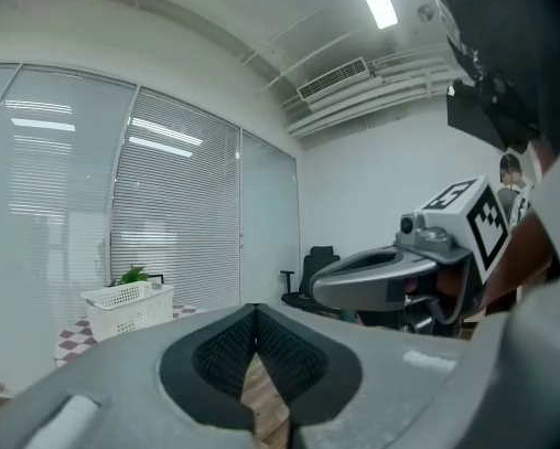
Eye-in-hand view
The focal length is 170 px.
please estimate depth for the surface at (x=294, y=83)
Report lengths in m. 2.1
What's the depth of the surface at (x=299, y=296) in this frame, in m? 1.9
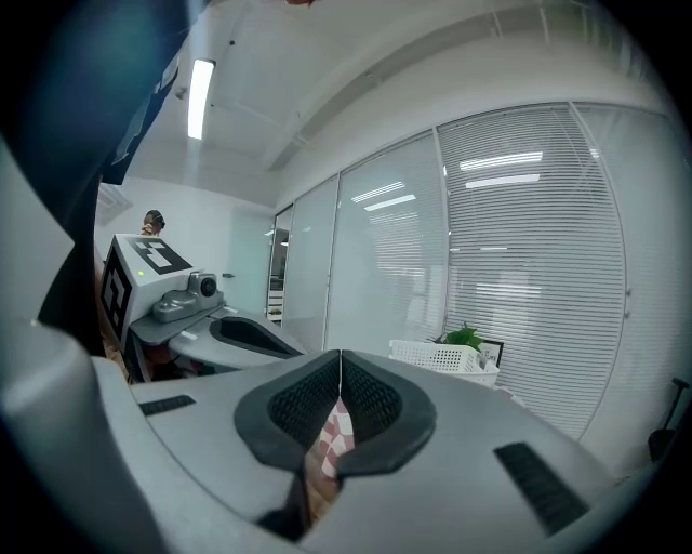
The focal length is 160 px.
please estimate depth for the surface at (x=221, y=150)
Report lengths in m. 2.5
What's the depth of the surface at (x=265, y=211) in this frame, in m? 3.3
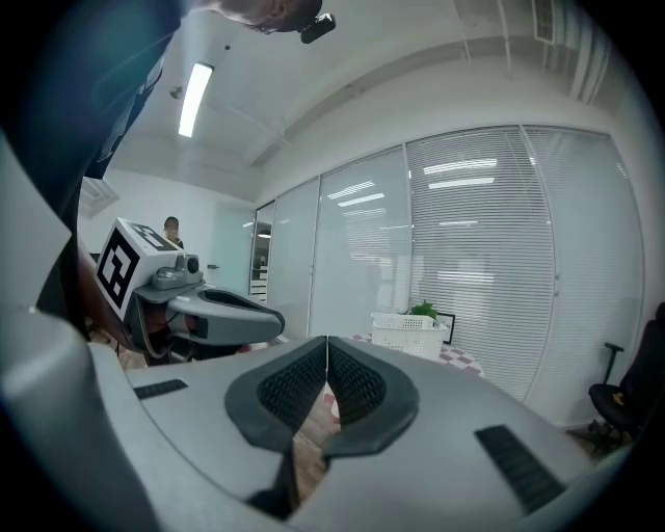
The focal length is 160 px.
please estimate depth for the surface at (x=244, y=196)
Report lengths in m. 3.3
What's the depth of the surface at (x=248, y=186) in this frame, in m? 3.3
